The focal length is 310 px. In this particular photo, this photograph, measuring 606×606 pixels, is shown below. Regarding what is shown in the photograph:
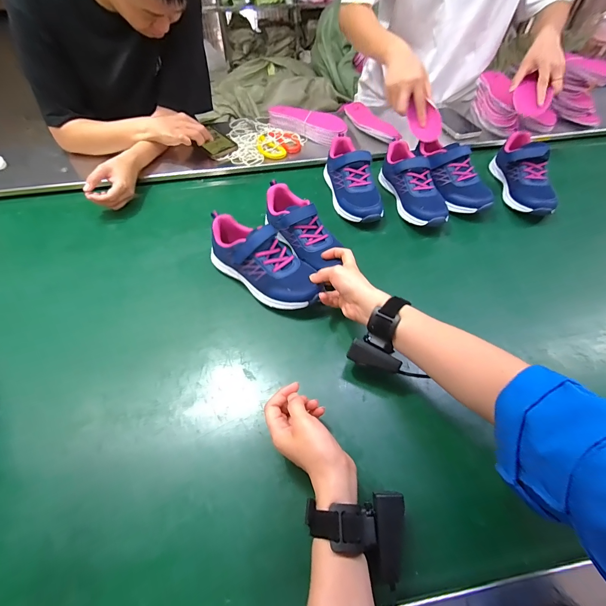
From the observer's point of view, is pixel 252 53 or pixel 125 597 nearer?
pixel 125 597

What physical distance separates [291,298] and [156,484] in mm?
293

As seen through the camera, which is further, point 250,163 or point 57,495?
point 250,163

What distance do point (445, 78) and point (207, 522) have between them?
113.9cm

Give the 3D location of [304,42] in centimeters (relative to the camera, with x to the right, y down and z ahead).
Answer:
(1.4, -191.3, 225.0)

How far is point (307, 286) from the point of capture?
0.476m

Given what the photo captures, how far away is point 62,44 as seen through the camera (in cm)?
62.5

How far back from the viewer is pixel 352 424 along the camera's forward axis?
400mm

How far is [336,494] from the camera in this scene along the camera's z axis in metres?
0.291

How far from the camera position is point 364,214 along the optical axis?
0.605m

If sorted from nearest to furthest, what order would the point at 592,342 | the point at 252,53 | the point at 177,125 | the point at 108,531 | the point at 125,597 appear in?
the point at 125,597 → the point at 108,531 → the point at 592,342 → the point at 177,125 → the point at 252,53

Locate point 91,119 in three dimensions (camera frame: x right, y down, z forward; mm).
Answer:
(-476, -413, 689)

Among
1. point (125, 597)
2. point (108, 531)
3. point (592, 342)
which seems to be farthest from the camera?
point (592, 342)

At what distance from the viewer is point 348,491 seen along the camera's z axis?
0.969 ft

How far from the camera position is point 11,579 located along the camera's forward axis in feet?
1.054

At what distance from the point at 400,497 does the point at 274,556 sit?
0.150m

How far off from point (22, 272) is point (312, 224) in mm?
532

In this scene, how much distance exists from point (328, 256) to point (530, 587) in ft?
1.586

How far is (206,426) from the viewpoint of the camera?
1.312 ft

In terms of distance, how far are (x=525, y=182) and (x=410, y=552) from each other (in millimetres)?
681

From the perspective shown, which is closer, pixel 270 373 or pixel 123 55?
pixel 270 373

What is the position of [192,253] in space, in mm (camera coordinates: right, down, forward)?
(-218, -96, 600)

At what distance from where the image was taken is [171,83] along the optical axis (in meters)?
0.763
